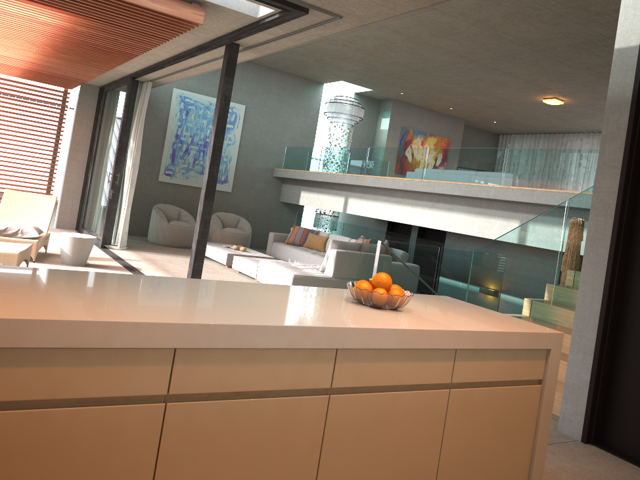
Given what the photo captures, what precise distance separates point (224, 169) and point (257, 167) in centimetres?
86

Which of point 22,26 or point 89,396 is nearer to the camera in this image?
point 89,396

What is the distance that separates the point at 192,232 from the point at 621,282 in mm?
8936

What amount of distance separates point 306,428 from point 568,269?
16.2 feet

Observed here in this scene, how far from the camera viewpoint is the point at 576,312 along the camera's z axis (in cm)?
421

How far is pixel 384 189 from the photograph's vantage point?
10.8 meters

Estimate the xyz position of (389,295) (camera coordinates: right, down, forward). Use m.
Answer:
(0.31, 0.24, 2.61)

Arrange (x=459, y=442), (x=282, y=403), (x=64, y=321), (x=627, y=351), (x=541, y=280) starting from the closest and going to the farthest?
(x=64, y=321), (x=282, y=403), (x=459, y=442), (x=627, y=351), (x=541, y=280)

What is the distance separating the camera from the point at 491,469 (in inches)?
107

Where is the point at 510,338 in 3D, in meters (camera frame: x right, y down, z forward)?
(0.85, 0.44, 2.65)

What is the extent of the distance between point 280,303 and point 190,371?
0.61 meters

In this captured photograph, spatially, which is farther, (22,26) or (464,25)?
(464,25)

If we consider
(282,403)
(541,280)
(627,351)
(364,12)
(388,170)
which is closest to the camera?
(282,403)

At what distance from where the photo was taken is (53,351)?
1.65m

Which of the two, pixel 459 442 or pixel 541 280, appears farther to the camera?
pixel 541 280

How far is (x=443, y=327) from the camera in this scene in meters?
2.46

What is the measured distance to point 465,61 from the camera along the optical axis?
10366 mm

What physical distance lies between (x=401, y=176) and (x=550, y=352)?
301 inches

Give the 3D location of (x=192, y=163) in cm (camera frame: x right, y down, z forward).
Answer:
(-285, -171, 1284)

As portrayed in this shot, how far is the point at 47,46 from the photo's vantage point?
7330 mm

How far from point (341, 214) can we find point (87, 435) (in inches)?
520

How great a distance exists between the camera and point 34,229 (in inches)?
298

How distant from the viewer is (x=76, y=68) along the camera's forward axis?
341 inches
